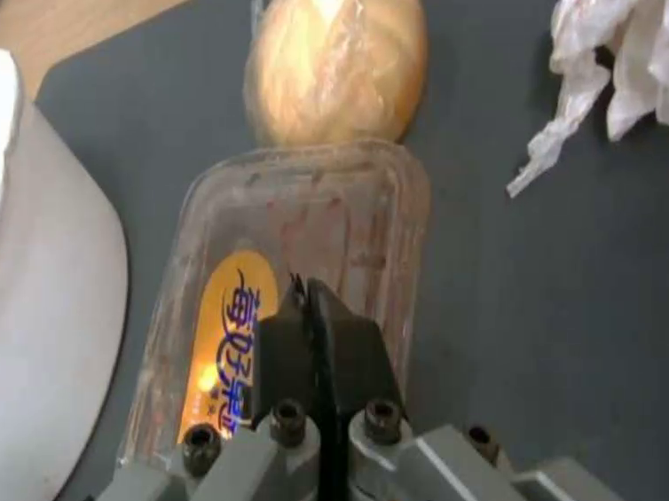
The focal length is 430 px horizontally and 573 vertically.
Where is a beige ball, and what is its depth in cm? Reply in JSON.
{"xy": [335, 72], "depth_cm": 16.9}
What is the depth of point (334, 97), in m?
0.171
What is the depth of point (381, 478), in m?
0.084
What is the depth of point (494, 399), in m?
0.145
